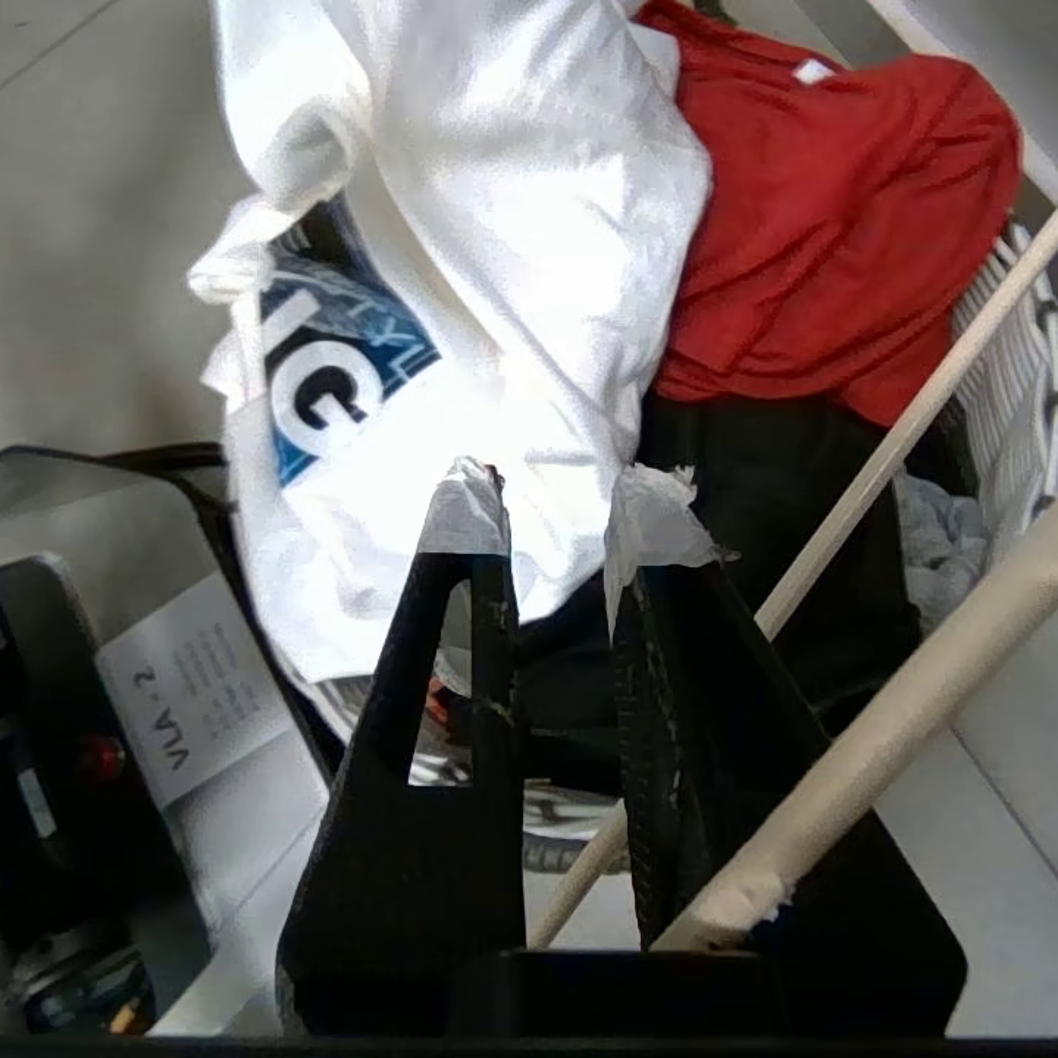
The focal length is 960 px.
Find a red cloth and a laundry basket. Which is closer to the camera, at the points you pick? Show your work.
Red cloth: pixel (867, 159), depth ≈ 35.2 cm
Laundry basket: pixel (1019, 406), depth ≈ 39.0 cm
Comparison: 35.2 < 39.0
Closer to the camera: red cloth
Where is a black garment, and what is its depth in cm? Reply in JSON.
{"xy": [776, 453], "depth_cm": 39.7}
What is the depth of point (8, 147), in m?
0.98
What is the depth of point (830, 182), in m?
0.35
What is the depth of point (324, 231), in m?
0.36
